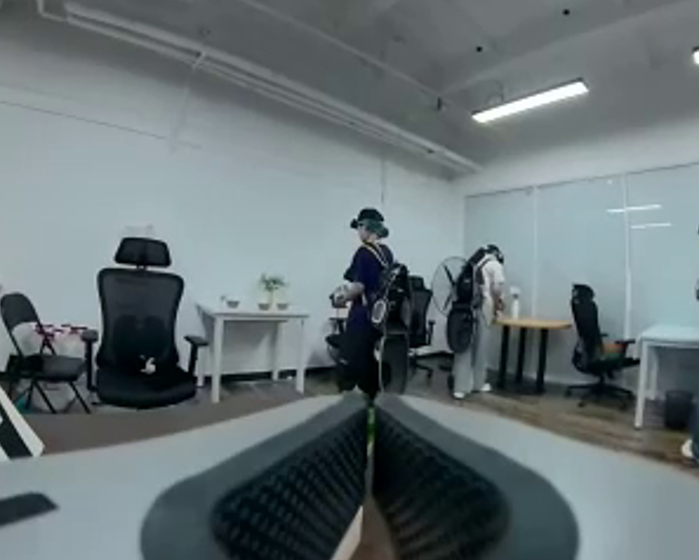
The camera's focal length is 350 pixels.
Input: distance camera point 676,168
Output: 268.0 cm
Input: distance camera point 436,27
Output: 310.0 cm
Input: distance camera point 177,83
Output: 280.6 cm
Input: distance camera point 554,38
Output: 268.7 cm
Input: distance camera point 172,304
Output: 216.3 cm
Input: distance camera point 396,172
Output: 441.5 cm
